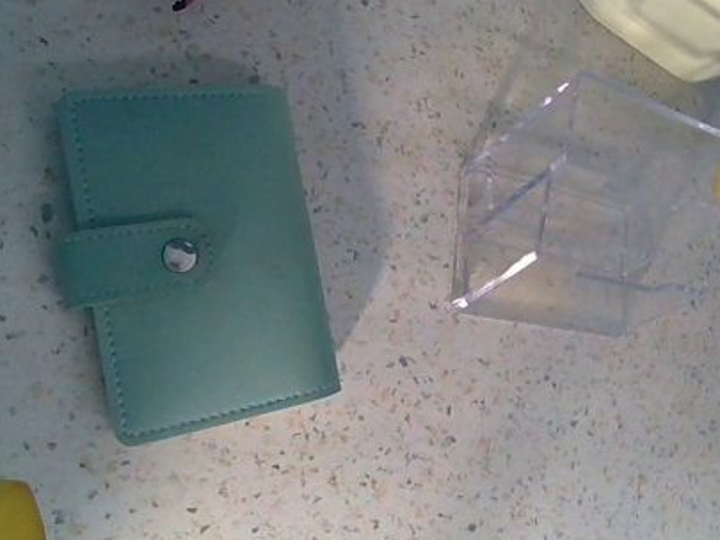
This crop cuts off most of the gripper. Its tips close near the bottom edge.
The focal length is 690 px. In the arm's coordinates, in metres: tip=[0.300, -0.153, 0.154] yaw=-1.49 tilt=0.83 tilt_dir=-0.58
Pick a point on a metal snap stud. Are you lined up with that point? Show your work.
Metal snap stud: pixel (180, 253)
Where the gripper would land if lowered vertically: (137, 443)
Offset right in the picture ≈ 0.006 m
Offset up in the picture ≈ 0.055 m
Picture right, in the arm's axes = (cos(yaw), sin(yaw)) = (cos(-1.49), sin(-1.49)) = (0.081, -0.997)
Picture up, in the arm's axes = (-sin(yaw), cos(yaw)) = (0.997, 0.081)
Move = offset right × picture right + offset up × picture up = 0.006 × (0.081, -0.997) + 0.055 × (0.997, 0.081) = (0.055, -0.002) m
Goal = tip + move = (0.300, -0.153) + (0.055, -0.002) = (0.355, -0.155) m
Distance to move = √(0.055² + (-0.002)²) = 0.055 m
Lined up (within 0.02 m)? 0.055 ≥ 0.02, so no
